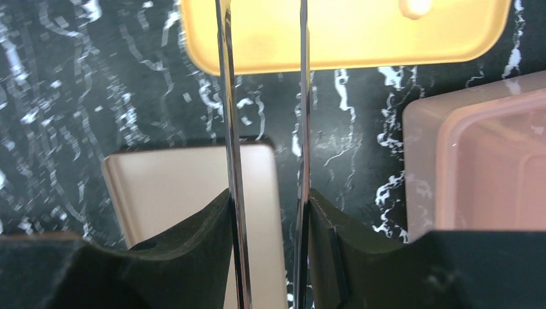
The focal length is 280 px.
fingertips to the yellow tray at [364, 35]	212 mm.
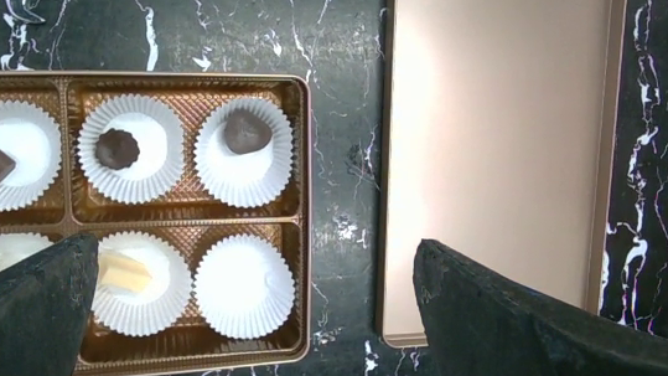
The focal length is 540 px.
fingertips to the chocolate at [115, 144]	248 mm.
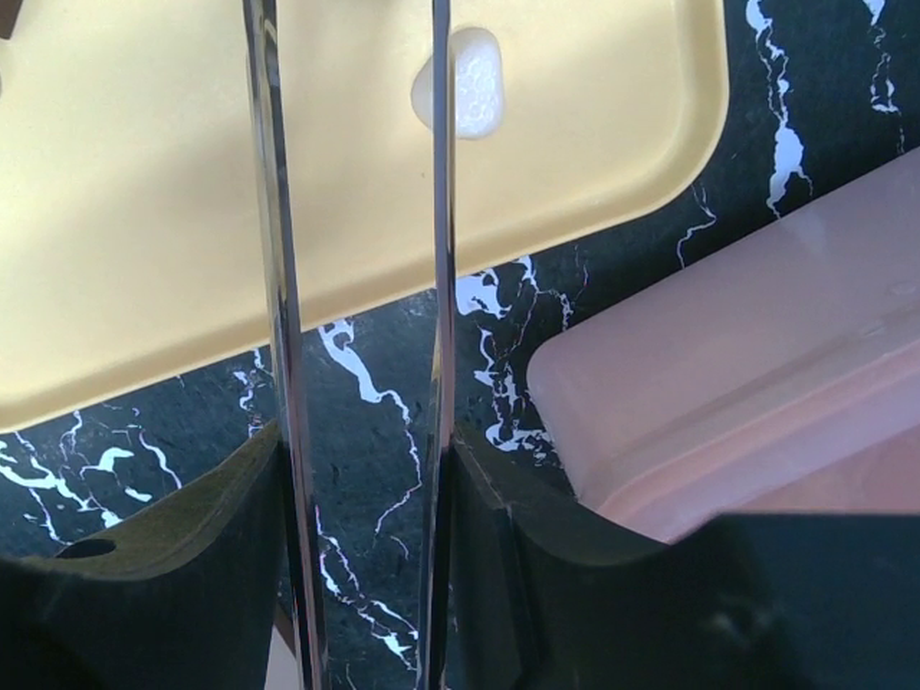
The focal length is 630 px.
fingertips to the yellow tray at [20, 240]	147 mm.
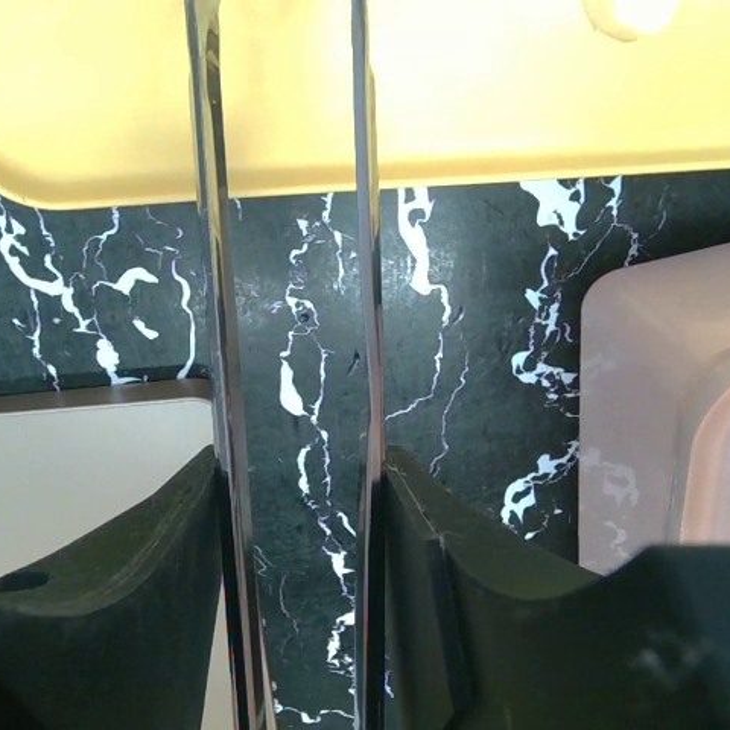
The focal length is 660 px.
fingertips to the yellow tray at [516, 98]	154 mm.
